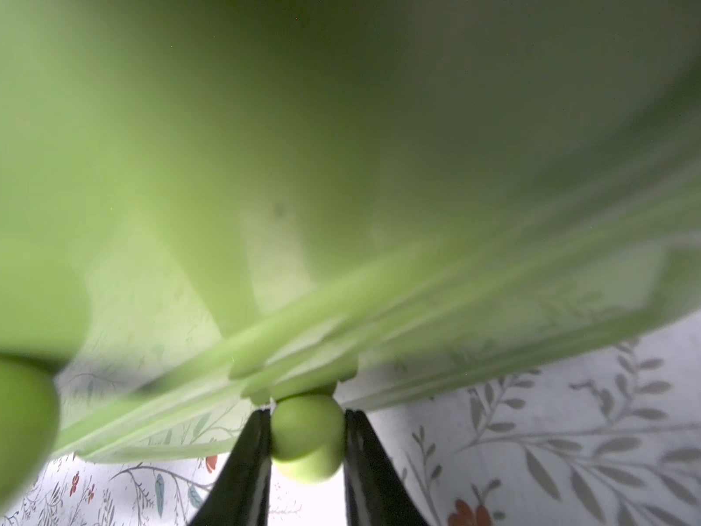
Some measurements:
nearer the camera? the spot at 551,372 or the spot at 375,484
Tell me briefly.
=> The spot at 375,484, by the look of it.
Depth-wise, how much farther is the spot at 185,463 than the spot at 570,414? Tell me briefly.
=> Roughly 7.9 cm.
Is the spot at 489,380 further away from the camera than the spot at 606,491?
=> yep
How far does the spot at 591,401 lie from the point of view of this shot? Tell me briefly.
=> Maybe 9.3 cm.
